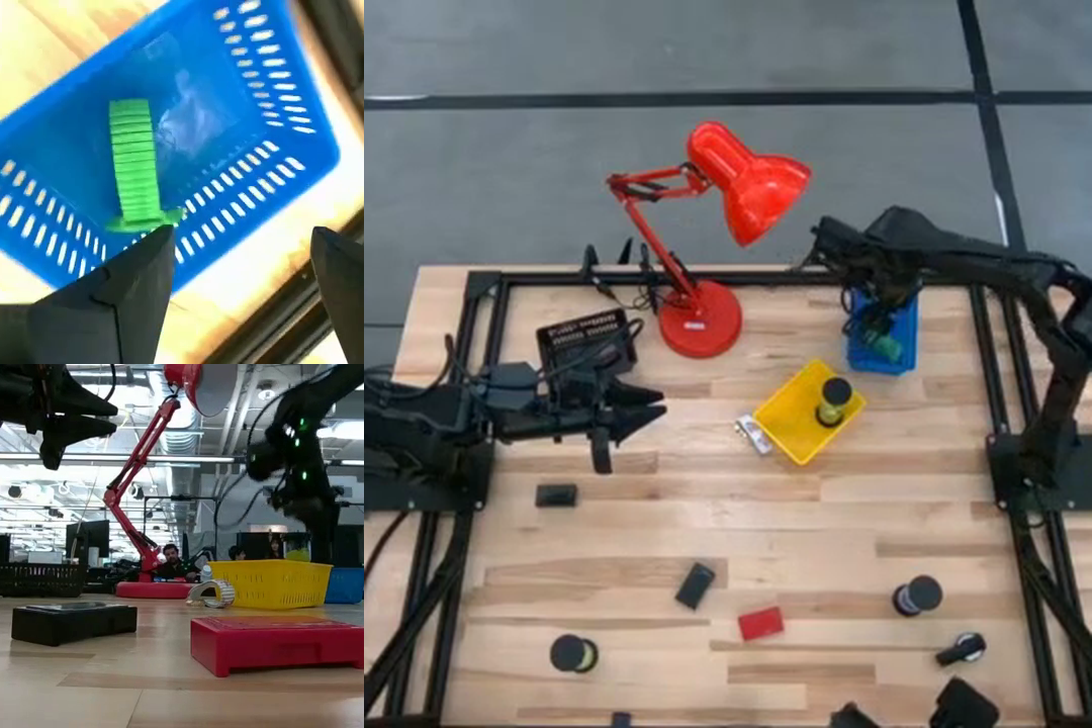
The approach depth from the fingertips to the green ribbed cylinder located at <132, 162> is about 2.1 inches.
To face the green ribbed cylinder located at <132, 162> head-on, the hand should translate 1.9 inches left and 0.5 inches up.
